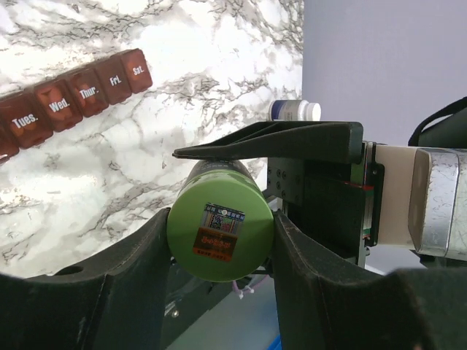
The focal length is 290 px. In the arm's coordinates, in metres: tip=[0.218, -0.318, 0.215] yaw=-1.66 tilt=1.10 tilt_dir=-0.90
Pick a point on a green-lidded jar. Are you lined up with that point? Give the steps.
Green-lidded jar: pixel (220, 220)
Where the gripper would land if lowered straight down: (53, 172)
Error right in the image: about -0.020 m, ignoring height (the point only appears right of the landing spot because of the viewpoint)
Error up in the image: about 0.005 m, ignoring height (the point only appears below the landing spot because of the viewpoint)
Image right, in the arm's axes = (cos(yaw), sin(yaw)) = (cos(-1.66), sin(-1.66)) = (-0.089, -0.996)
Image up, in the arm's axes = (-sin(yaw), cos(yaw)) = (0.996, -0.089)
Move = error right * image right + error up * image up = -0.020 * (-0.089, -0.996) + 0.005 * (0.996, -0.089) = (0.007, 0.019) m
Goal = tip + move = (0.218, -0.318) + (0.007, 0.019) = (0.225, -0.299) m
Distance to move = sqrt(0.007^2 + 0.019^2) = 0.02025 m
Lined up (within 0.02 m)? 0.02025 >= 0.02, so no
